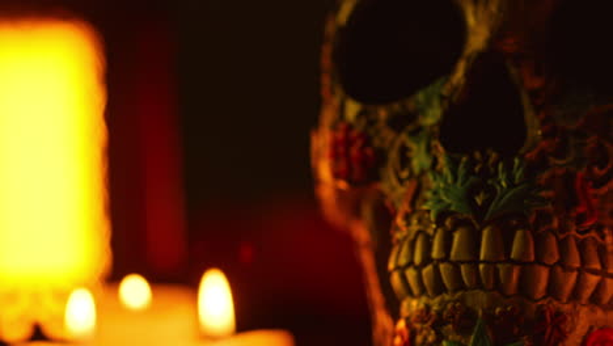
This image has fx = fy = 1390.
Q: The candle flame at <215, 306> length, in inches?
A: 1 in.
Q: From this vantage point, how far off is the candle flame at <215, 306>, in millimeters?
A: 493 mm.
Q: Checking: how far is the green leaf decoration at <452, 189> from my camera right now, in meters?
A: 0.42 m.
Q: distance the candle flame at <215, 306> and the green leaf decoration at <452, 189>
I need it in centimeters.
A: 11 cm.
